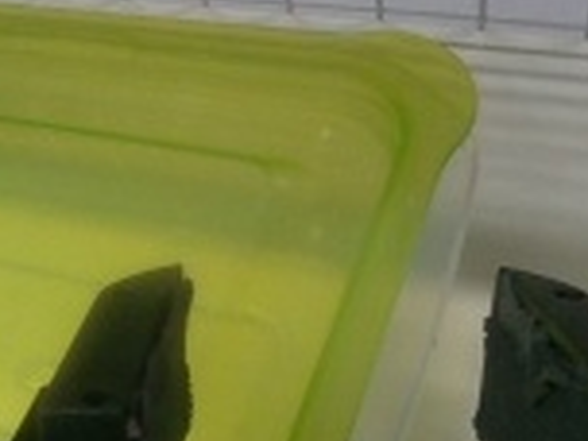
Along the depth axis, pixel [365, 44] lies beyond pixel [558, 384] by 8.7 cm.
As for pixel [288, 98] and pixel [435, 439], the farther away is pixel [288, 98].
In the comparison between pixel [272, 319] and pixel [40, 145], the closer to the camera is pixel [272, 319].
